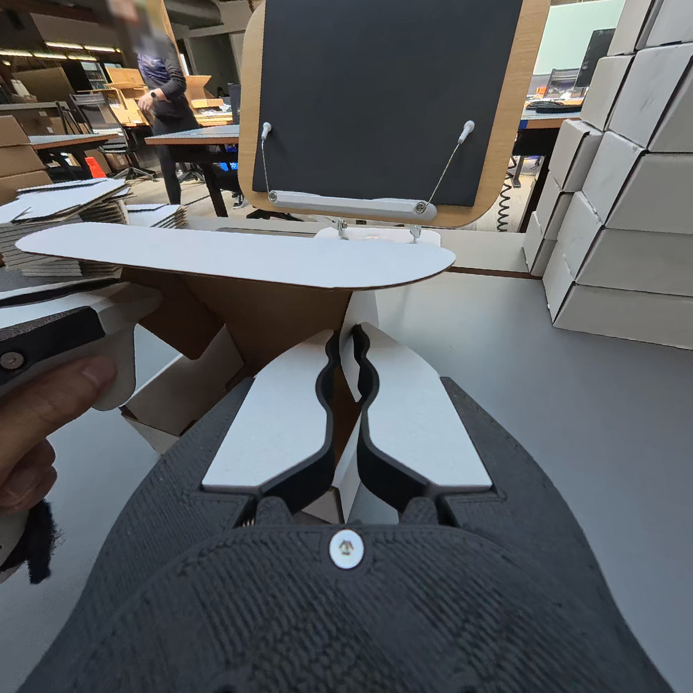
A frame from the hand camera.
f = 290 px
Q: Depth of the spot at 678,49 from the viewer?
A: 18.9 cm
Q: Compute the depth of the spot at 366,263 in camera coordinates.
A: 10.6 cm
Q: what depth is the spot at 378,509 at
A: 18.4 cm
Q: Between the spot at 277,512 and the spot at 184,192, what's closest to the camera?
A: The spot at 277,512
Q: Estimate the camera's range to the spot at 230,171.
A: 222.5 cm
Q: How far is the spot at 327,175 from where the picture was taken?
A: 35.7 cm
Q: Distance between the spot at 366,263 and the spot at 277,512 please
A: 8.2 cm
